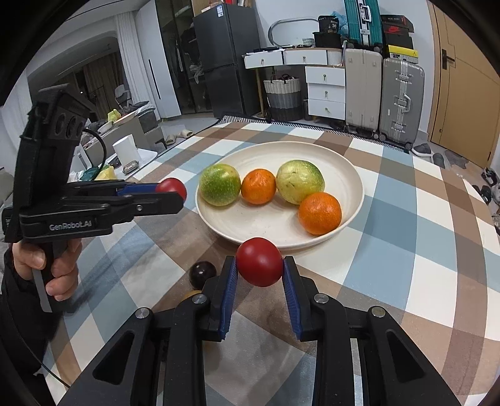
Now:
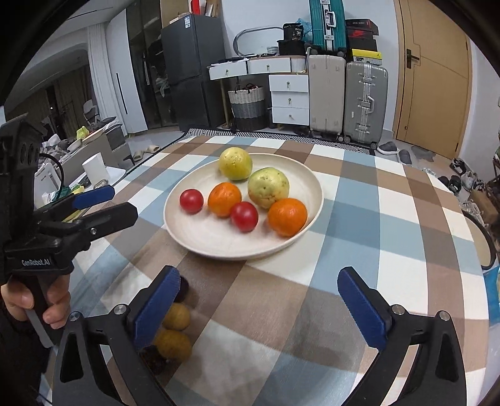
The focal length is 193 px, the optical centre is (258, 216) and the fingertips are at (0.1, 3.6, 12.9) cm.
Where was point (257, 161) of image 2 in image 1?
[295, 151]
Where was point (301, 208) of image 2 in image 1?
[336, 204]
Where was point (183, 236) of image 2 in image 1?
[214, 221]
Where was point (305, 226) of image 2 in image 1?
[344, 222]
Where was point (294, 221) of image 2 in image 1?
[329, 216]
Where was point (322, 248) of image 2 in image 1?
[358, 246]
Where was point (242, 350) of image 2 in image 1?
[265, 345]
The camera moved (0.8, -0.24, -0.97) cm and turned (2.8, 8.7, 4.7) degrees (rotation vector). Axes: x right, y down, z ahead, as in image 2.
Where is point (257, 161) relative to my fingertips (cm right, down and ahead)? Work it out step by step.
In image 1: (295, 151)
Lens distortion: small
Without the rotation = (295, 151) rotated by (-2.8, -8.7, -4.7) degrees = (260, 161)
Parallax in x = 260 - 257 = 3 px, too small to triangulate
Depth by eye: about 29.7 cm
Right of the camera: about -0.2 cm
Down from the camera: about -8.7 cm
From the fingertips = (right, down, depth) - fingertips = (-0.2, -8.7, 29.7) - (0.1, 3.6, 12.9) = (-0.3, -12.3, 16.8) cm
Would the fingertips close on that exact spot? no
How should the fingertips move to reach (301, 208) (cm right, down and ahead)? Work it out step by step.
In image 1: (336, 204)
Lens distortion: small
Without the rotation = (336, 204) rotated by (-2.8, -8.7, -4.7) degrees = (303, 209)
Parallax in x = 303 - 301 = 2 px, too small to triangulate
Depth by eye: about 18.2 cm
Right of the camera = (x - centre x) * depth / focal length = (301 - 258) * 18.2 / 193 = 4.1 cm
Down from the camera = (y - centre y) * depth / focal length = (208 - 216) * 18.2 / 193 = -0.8 cm
From the fingertips = (right, down, depth) - fingertips = (4.1, -0.8, 18.2) - (0.1, 3.6, 12.9) = (4.0, -4.4, 5.3) cm
Would the fingertips close on that exact spot? no
